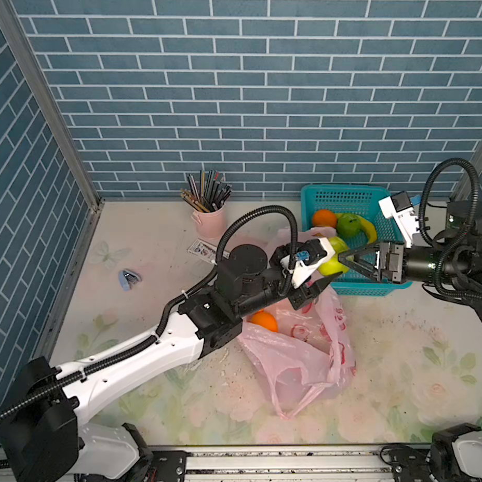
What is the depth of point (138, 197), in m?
1.266
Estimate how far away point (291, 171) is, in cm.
118.4
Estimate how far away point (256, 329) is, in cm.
79.0
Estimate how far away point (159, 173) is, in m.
1.190
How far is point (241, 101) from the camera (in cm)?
100.6
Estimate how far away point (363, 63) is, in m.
0.926
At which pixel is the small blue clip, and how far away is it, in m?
(127, 278), 1.022 m
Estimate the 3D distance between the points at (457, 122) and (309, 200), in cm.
46.0
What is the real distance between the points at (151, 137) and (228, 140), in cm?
22.0
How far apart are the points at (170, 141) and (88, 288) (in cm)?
46.5
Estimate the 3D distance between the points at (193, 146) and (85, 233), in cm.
44.7
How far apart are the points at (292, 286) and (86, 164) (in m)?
0.855
